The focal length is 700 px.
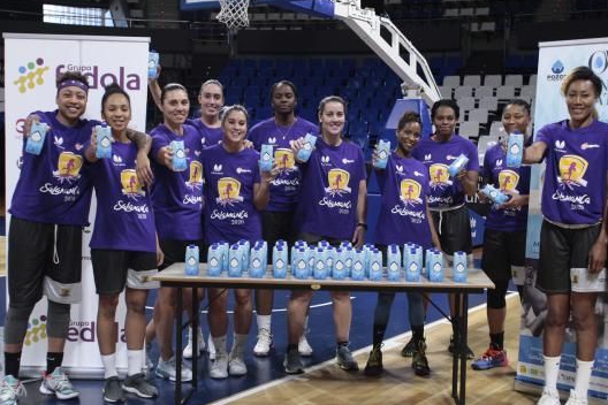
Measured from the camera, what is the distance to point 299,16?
1831 centimetres

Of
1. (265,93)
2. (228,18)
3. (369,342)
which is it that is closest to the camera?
(369,342)

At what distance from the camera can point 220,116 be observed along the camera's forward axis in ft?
16.0

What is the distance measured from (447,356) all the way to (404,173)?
5.00 ft

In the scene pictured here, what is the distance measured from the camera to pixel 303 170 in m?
4.79

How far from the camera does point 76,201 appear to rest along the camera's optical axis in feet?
13.4

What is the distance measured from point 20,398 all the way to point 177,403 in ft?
3.25

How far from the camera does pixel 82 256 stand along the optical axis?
14.6 feet

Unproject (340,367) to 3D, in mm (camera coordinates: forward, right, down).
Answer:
(4864, 253, 1150)

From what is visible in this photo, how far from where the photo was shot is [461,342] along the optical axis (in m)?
3.71

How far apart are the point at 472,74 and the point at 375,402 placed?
1234 centimetres

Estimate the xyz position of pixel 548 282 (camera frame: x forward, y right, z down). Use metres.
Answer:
(3.85, 1.37, 0.45)

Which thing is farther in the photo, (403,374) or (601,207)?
(403,374)

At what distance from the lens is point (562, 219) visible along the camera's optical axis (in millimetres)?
3791

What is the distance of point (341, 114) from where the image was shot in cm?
467

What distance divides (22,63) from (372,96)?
11963mm

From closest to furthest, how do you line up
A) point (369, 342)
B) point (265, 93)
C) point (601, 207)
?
point (601, 207) < point (369, 342) < point (265, 93)

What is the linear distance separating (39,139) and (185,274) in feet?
3.42

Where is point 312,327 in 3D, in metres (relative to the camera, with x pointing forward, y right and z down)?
(5.96, 0.07, 1.06)

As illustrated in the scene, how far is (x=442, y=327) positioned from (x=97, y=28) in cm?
1331

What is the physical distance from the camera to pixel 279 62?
1803cm

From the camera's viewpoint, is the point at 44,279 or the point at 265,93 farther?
the point at 265,93
